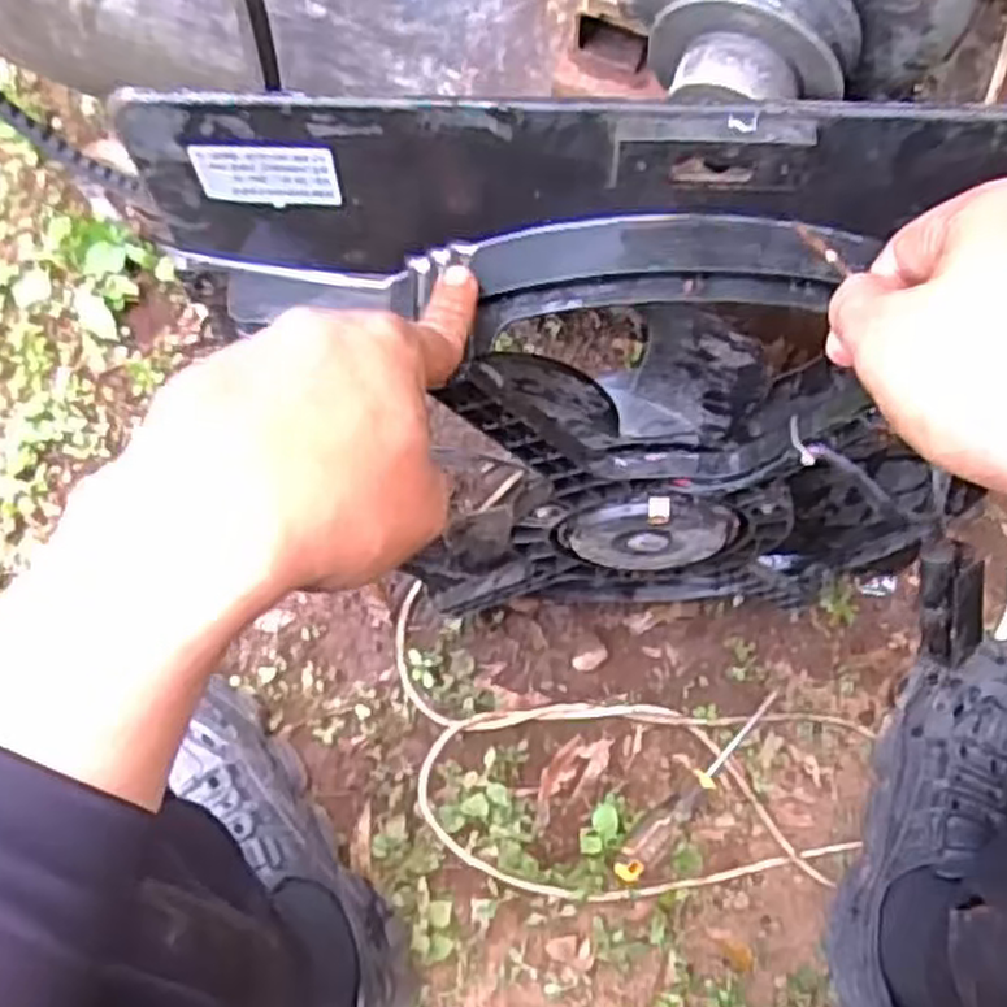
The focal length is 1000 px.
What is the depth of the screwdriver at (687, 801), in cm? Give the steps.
Opposite edges: (775, 691), (619, 877)
True size across the line of sight ≈ 18.4 cm
Apparent size = √((775 − 619)² + (877 − 691)²) = 243 px
Distance from the camera = focal length × true size / apparent size = 1000 × 18.4 / 243 = 75.7 cm
